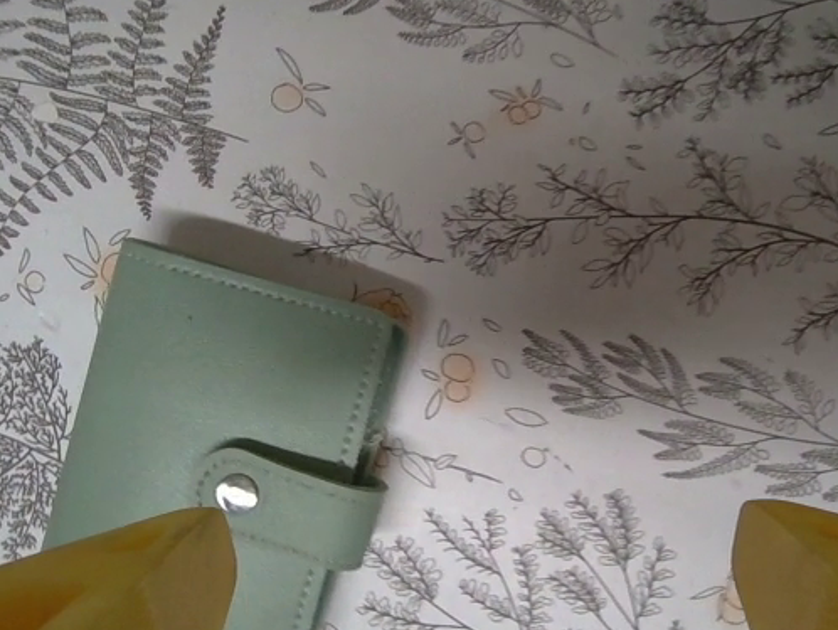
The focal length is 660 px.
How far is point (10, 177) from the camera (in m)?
0.181
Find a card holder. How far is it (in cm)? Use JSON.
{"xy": [228, 420], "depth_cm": 16.2}
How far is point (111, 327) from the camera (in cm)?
16.3
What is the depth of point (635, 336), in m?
0.179
